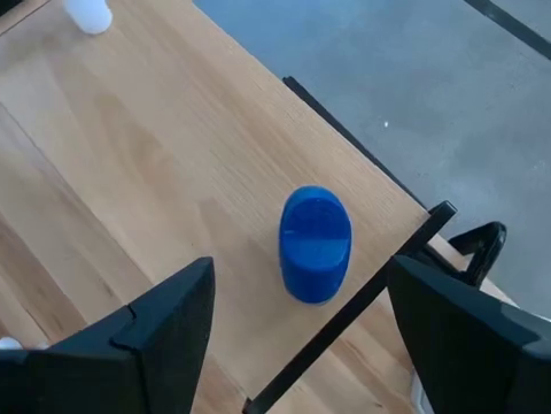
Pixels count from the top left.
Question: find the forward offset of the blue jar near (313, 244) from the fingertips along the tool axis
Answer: 87 millimetres

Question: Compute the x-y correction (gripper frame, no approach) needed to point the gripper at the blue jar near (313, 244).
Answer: 12 millimetres to the right / 35 millimetres down

